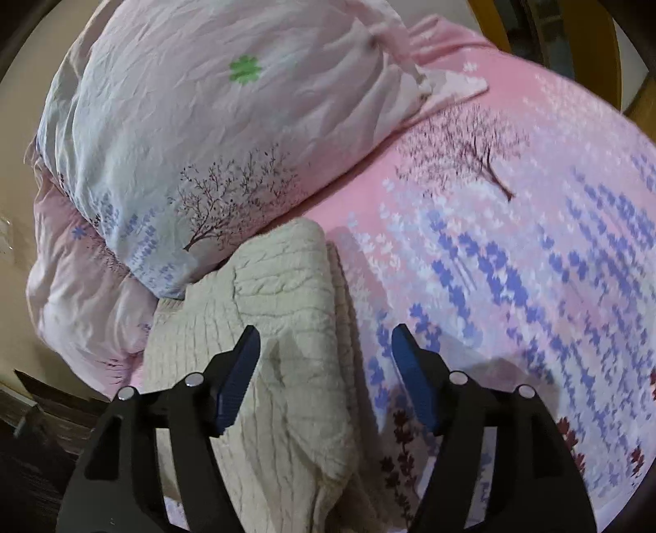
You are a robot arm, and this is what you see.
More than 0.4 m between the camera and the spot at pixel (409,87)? No
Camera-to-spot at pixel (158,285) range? It's 0.270 m away.
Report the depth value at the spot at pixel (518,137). Approximately 0.127 m.
